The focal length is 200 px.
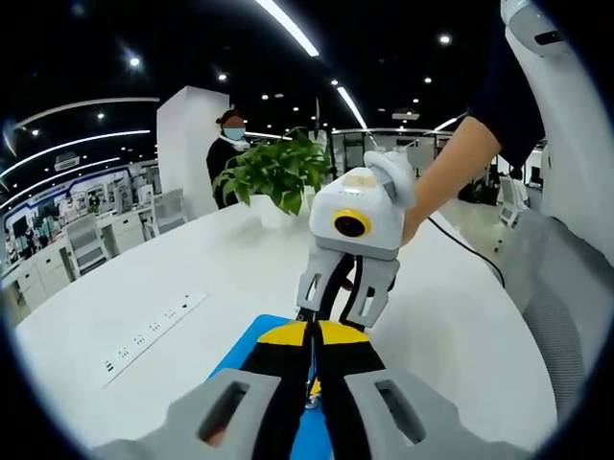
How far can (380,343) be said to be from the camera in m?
0.22

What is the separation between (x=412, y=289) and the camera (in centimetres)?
31.1

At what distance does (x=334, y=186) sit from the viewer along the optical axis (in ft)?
0.47

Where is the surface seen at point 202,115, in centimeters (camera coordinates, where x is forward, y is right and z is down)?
(254.6, -175.1, -185.8)

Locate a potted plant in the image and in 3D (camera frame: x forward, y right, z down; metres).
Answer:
(279,172), at (0.576, -0.093, -0.169)

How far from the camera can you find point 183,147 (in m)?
2.40

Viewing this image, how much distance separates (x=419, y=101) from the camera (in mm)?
3790

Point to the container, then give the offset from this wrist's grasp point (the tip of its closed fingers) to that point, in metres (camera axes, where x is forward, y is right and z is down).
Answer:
(238, 357), offset (0.051, -0.078, 0.072)

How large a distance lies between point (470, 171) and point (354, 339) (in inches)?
9.78

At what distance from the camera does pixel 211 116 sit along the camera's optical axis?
8.904ft

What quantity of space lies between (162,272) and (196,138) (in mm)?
2939

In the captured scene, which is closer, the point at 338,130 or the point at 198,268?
the point at 198,268

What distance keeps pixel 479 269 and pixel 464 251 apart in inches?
3.65

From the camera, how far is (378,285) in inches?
6.11

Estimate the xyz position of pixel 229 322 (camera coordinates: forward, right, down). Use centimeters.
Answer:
(27.0, -12.5, 14.2)

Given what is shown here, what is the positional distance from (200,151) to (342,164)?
394.1 centimetres

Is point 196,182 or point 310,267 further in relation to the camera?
point 196,182

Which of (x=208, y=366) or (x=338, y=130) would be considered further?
(x=338, y=130)

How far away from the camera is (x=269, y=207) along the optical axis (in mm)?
671
